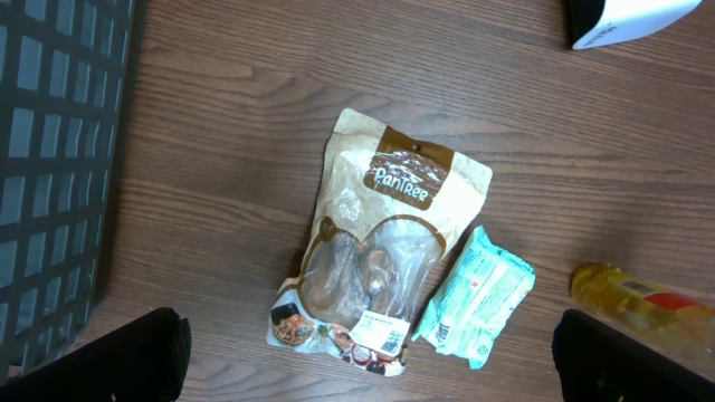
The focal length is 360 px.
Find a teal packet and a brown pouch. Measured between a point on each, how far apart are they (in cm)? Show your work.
Teal packet: at (478, 296), depth ≈ 34.1 cm
Brown pouch: at (384, 246), depth ≈ 33.6 cm
Difference across the image ≈ 10.1 cm
Depth difference = 34.1 - 33.6 = 0.5 cm
Total distance = sqrt(difference across the image^2 + depth difference^2) = sqrt(10.1^2 + 0.5^2) = 10.1 cm
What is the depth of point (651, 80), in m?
0.362
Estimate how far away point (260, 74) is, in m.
0.333
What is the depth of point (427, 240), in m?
0.344
